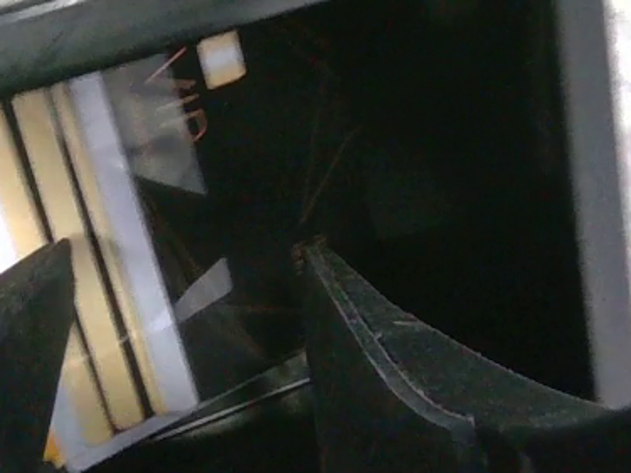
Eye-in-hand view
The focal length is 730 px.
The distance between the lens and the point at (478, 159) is 12.8 cm.
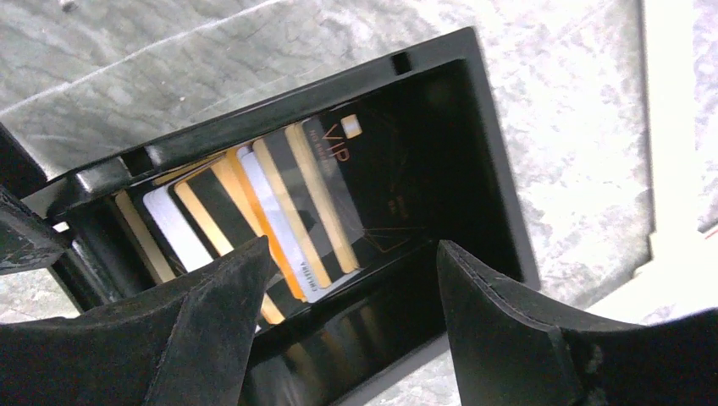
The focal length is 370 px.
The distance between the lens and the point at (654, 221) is 31.3 cm.
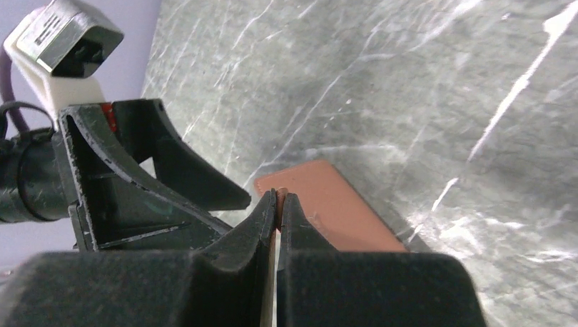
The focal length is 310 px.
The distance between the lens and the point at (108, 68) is 51.0 cm.
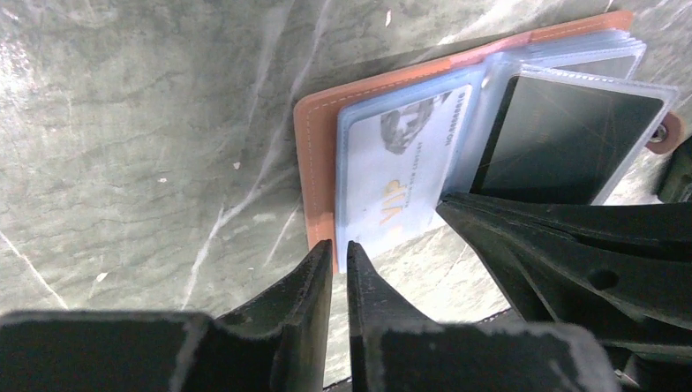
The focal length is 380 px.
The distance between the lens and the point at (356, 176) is 14.2 cm.
